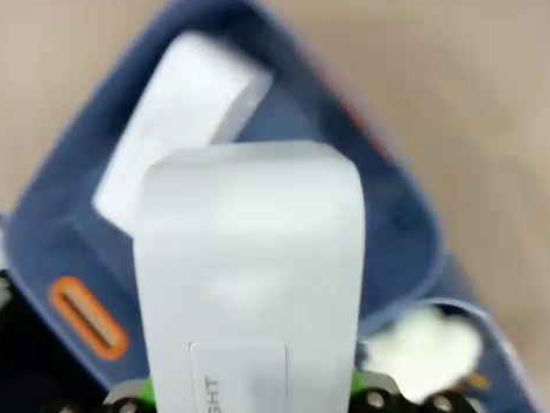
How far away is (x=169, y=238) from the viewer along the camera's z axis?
81 millimetres

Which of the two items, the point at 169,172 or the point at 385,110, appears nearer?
the point at 169,172

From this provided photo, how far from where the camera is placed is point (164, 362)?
0.287 ft

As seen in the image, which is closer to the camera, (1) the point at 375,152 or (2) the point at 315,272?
(2) the point at 315,272

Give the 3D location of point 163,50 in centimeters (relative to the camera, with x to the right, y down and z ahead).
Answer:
(-6.6, -9.5, 24.0)

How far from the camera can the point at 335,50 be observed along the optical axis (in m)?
0.275

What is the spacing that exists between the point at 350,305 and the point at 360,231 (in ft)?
0.051

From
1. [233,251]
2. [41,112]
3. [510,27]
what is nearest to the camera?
[233,251]

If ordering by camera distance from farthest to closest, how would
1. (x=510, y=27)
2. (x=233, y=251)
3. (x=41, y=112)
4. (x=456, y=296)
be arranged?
(x=41, y=112)
(x=456, y=296)
(x=510, y=27)
(x=233, y=251)

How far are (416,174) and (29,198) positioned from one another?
0.280m

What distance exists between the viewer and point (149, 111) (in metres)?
0.229

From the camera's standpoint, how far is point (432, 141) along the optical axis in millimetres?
276

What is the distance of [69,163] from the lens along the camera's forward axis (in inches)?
10.94

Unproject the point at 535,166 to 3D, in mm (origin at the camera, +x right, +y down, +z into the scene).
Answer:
(184, -31, 260)

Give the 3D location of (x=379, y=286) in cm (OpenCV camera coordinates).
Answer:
(6.4, 4.8, 24.9)

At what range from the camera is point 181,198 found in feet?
0.272

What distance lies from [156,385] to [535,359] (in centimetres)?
34.3

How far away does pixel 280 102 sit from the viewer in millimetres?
291

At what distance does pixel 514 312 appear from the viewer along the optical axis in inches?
11.60

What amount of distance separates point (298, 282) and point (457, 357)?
23.4 cm

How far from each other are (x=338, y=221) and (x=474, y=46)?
23.5cm

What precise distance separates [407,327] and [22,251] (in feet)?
0.981
